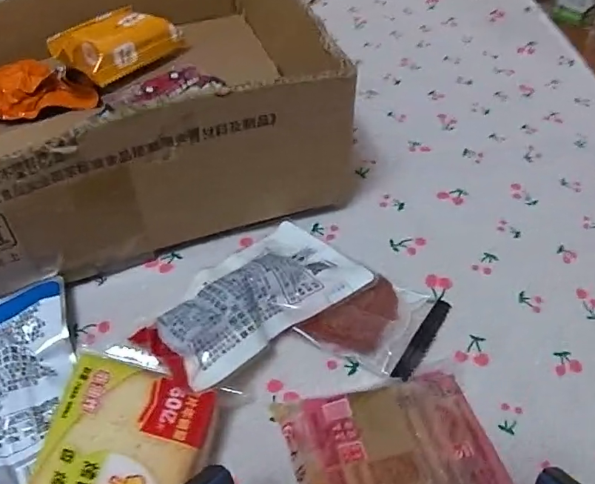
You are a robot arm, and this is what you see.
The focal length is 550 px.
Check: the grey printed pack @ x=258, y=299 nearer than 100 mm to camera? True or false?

False

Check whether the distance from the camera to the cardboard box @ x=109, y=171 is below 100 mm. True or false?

False

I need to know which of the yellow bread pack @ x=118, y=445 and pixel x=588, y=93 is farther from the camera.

Pixel x=588, y=93

